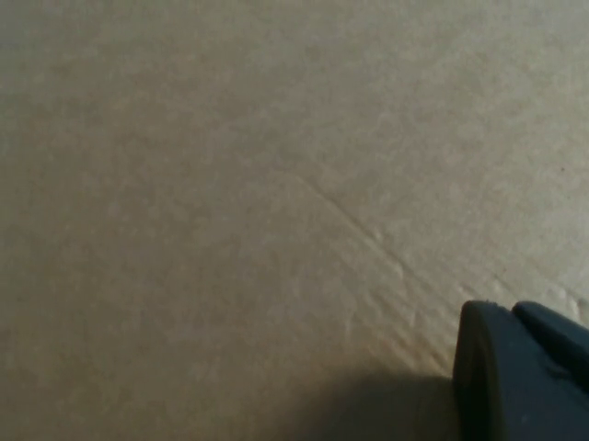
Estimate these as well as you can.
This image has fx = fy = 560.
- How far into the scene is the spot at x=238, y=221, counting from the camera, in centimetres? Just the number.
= 15.7
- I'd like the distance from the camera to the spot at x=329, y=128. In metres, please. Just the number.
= 0.179
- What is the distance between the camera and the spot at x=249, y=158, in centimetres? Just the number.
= 17.0
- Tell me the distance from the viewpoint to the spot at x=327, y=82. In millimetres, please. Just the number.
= 189
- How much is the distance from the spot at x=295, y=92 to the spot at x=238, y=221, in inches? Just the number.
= 2.2
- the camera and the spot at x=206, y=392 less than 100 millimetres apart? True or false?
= false
